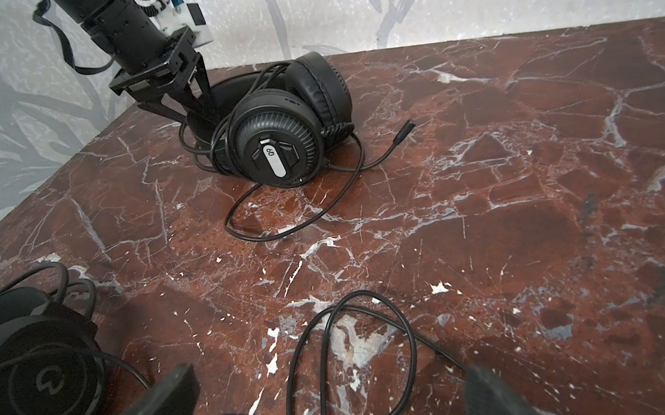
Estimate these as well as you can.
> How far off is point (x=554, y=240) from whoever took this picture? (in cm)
23.6 centimeters
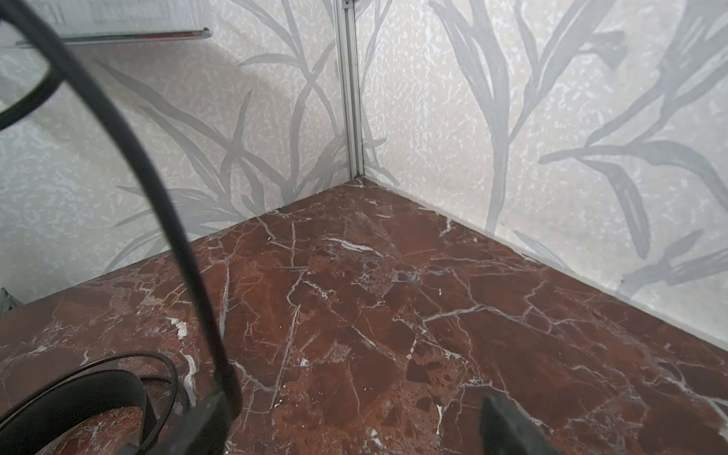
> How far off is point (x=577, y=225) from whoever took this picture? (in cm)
48.2 centimeters
